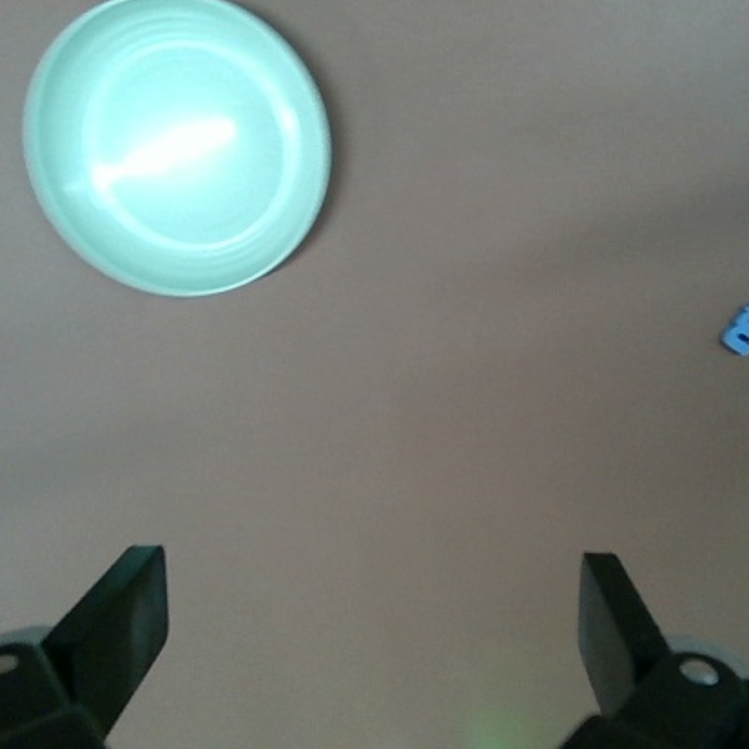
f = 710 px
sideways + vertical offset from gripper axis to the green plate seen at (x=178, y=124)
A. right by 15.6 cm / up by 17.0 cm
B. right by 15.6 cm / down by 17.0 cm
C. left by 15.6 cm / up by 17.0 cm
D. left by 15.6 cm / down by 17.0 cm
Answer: C. left by 15.6 cm / up by 17.0 cm
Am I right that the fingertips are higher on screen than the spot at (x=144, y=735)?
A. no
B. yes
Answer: B. yes
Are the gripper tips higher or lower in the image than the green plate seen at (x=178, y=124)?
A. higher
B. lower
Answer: B. lower
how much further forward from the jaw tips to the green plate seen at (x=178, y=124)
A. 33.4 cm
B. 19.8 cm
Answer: A. 33.4 cm
